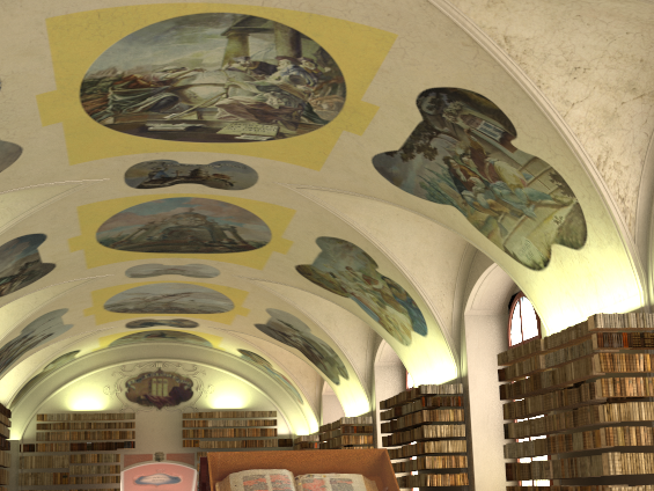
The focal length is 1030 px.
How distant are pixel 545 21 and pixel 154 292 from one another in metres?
18.8

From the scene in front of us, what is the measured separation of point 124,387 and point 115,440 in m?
1.93

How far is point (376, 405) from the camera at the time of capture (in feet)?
92.5

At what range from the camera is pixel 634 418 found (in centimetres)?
1273

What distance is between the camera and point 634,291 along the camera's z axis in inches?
543

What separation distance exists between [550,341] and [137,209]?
9.36 meters

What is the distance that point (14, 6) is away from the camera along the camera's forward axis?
11.4 m

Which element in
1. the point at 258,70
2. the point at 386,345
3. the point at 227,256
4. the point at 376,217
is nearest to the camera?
the point at 258,70

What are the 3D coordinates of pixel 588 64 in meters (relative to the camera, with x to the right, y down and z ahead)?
(3.13, -2.17, 12.49)

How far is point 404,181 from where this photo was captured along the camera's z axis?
16.9 m

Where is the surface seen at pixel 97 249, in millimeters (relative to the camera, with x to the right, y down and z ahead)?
(-5151, 92, 22928)

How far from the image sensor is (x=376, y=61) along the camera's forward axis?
13.5 m

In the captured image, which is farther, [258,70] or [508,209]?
[508,209]

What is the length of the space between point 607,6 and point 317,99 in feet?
15.8

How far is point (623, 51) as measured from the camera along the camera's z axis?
1228 cm

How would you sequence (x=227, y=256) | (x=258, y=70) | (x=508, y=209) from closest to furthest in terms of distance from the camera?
(x=258, y=70) → (x=508, y=209) → (x=227, y=256)

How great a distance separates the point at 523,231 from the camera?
15733 millimetres

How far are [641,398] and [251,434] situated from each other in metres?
24.6

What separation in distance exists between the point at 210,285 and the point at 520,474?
553 inches

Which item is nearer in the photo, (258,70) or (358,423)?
(258,70)

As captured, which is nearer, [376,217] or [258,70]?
[258,70]

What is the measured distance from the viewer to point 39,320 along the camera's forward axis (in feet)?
90.3

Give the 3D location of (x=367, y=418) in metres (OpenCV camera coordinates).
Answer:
(1.11, 4.75, 28.05)
